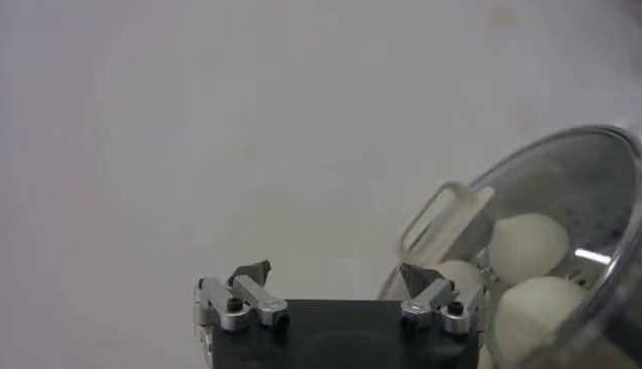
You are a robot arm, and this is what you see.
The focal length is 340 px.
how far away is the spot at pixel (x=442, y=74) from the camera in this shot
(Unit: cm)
I'd estimate 65.4 cm.
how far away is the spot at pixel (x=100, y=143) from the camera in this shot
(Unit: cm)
I'd estimate 60.7 cm.
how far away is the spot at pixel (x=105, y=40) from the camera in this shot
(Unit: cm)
I'd estimate 62.2 cm.
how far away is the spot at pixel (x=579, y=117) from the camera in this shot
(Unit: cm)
I'd estimate 67.0 cm.
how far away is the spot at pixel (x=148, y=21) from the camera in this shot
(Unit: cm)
I'd estimate 63.2 cm.
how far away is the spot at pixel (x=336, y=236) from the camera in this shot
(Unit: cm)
I'd estimate 61.4 cm.
